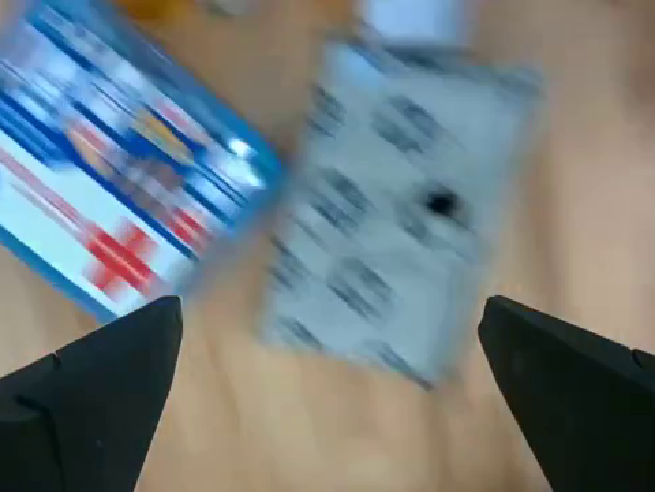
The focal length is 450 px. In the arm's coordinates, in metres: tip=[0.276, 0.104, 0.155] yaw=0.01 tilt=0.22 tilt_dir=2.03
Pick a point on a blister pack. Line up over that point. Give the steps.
Blister pack: at (397, 205)
Spot straight below the gripper: (344, 240)
Gap right in the picture ~ 0.027 m
Gap up in the picture ~ 0.019 m
Picture right, in the arm's axes = (cos(yaw), sin(yaw)) = (cos(0.01), sin(0.01)) = (1.000, 0.010)
Picture up, in the arm's axes = (-sin(yaw), cos(yaw)) = (-0.010, 1.000)
Move = gap right * picture right + gap up * picture up = 0.027 * (1.000, 0.010) + 0.019 * (-0.010, 1.000) = (0.027, 0.019) m
Goal = tip + move = (0.276, 0.104) + (0.027, 0.019) = (0.303, 0.123) m
Distance to move = sqrt(0.027**2 + 0.019**2) = 0.033 m
Lined up to begin with (within 0.02 m)? 0.033 >= 0.02, so no
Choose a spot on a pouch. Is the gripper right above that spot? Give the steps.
Pouch: at (100, 178)
Spot straight below the gripper: (344, 240)
Gap right in the picture ~ -0.127 m
Gap up in the picture ~ 0.032 m
Picture right, in the arm's axes = (cos(yaw), sin(yaw)) = (cos(0.01), sin(0.01)) = (1.000, 0.010)
Picture up, in the arm's axes = (-sin(yaw), cos(yaw)) = (-0.010, 1.000)
Move = gap right * picture right + gap up * picture up = -0.127 * (1.000, 0.010) + 0.032 * (-0.010, 1.000) = (-0.127, 0.031) m
Goal = tip + move = (0.276, 0.104) + (-0.127, 0.031) = (0.149, 0.135) m
Distance to move = sqrt((-0.127)**2 + 0.031**2) = 0.131 m
Lined up (within 0.02 m)? 0.131 >= 0.02, so no
